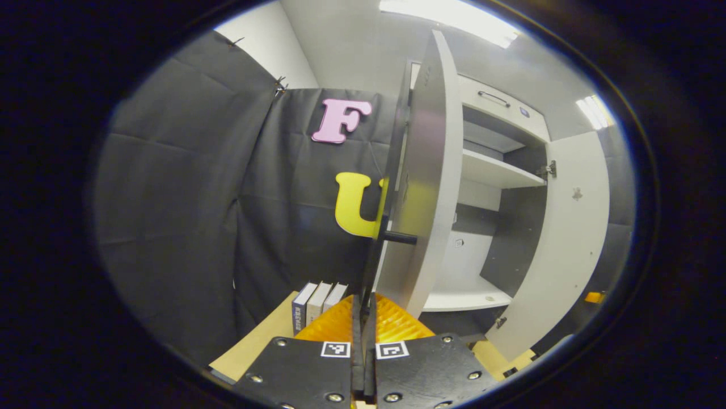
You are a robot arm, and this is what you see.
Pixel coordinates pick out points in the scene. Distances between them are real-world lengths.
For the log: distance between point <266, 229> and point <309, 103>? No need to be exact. I'd say 34 centimeters.
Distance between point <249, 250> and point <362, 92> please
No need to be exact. They're about 50 centimeters apart.
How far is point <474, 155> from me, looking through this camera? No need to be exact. It's about 14 centimeters away.
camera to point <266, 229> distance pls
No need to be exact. Somewhere near 34 centimeters.
